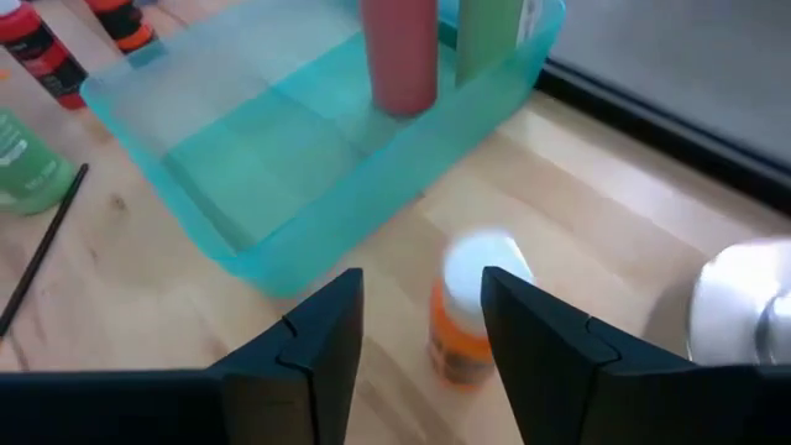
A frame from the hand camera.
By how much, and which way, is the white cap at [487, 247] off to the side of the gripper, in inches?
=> right: 0.7 inches
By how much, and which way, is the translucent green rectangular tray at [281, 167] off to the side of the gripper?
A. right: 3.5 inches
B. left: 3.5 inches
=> B
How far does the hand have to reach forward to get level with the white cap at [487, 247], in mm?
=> 14 millimeters
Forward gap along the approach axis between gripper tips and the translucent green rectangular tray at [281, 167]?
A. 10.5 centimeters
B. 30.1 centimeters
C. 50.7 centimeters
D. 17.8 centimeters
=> D
